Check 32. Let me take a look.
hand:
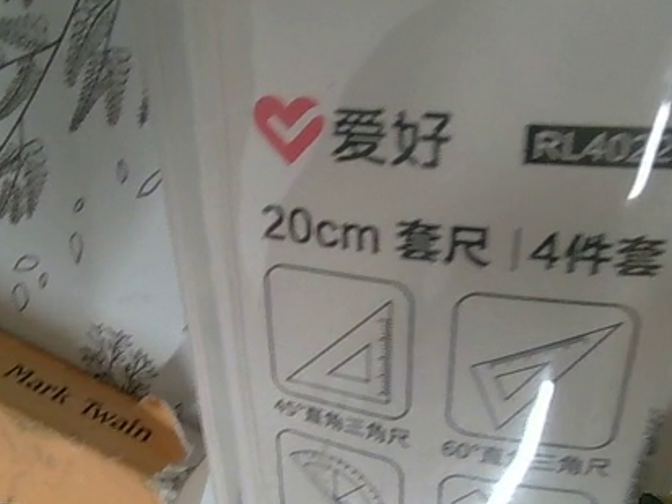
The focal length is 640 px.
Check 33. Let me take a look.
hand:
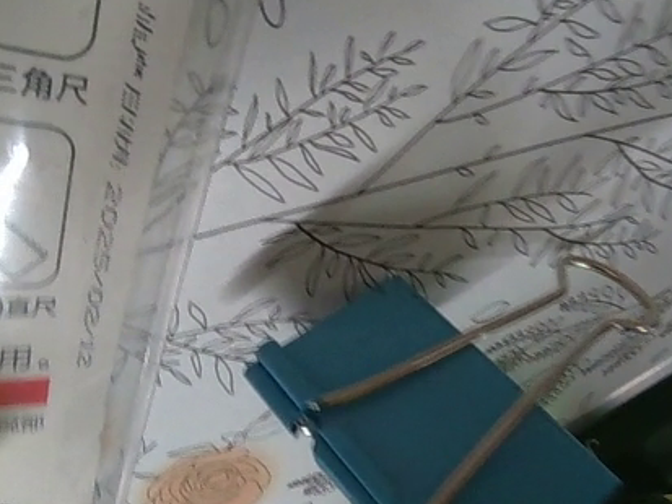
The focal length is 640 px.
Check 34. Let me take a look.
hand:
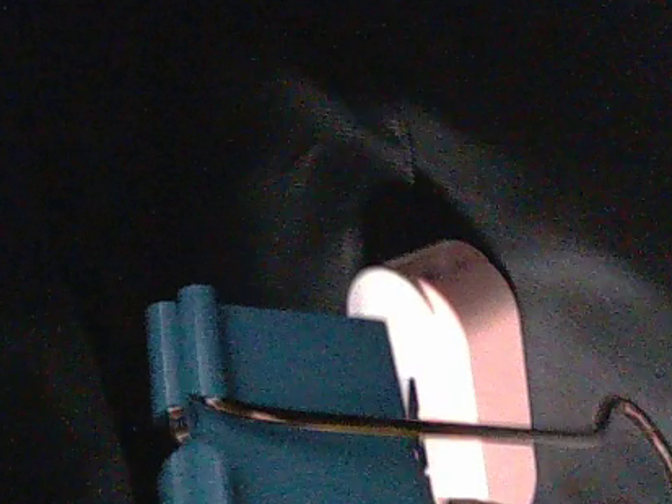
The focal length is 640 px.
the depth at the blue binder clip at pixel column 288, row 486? roughly 7.6 cm
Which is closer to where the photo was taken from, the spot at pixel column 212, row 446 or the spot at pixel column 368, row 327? the spot at pixel column 212, row 446
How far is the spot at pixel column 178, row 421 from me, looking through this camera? roughly 7.7 cm
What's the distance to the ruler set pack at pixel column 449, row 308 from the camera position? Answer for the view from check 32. roughly 9.5 cm
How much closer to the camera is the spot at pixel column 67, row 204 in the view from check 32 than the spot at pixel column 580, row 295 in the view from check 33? 2.2 cm
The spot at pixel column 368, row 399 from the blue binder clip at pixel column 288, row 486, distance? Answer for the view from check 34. roughly 1.8 cm
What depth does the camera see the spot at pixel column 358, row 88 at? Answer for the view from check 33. roughly 9.3 cm
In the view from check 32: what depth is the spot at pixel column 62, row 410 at roughly 11.9 cm
